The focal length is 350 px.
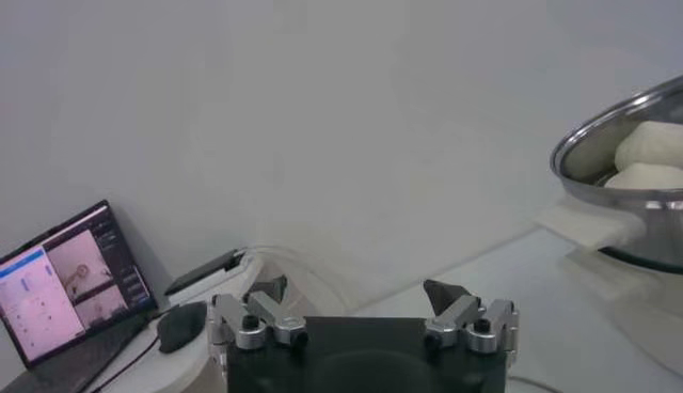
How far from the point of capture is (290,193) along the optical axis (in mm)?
695

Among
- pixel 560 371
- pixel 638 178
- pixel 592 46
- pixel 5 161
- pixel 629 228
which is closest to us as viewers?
pixel 629 228

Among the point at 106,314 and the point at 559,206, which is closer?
the point at 559,206

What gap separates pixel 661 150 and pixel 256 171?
1.970 feet

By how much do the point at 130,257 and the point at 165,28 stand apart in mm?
453

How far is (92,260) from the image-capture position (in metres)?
0.725

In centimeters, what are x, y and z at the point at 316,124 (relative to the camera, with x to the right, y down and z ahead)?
(-5.0, -13.7, 65.5)

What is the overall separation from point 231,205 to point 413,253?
382 millimetres

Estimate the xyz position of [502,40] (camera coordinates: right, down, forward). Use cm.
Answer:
(27.0, -26.8, 59.2)

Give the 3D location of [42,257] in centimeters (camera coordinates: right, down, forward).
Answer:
(-64.1, 12.7, 73.9)

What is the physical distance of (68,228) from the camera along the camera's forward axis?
2.364ft

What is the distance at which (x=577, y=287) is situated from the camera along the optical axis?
505mm

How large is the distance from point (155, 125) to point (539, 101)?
2.344ft

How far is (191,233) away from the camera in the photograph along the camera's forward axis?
73.3 centimetres

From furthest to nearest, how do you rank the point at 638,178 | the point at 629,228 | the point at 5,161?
the point at 5,161, the point at 638,178, the point at 629,228

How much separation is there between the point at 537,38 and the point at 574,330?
46.1cm

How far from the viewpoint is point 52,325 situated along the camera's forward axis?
758 mm

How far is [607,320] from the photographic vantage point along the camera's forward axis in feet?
1.436

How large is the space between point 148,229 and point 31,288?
0.975ft

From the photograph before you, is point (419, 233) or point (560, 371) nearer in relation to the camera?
point (560, 371)

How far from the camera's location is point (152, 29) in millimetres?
629

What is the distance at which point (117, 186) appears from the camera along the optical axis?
715 mm

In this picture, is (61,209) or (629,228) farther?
(61,209)
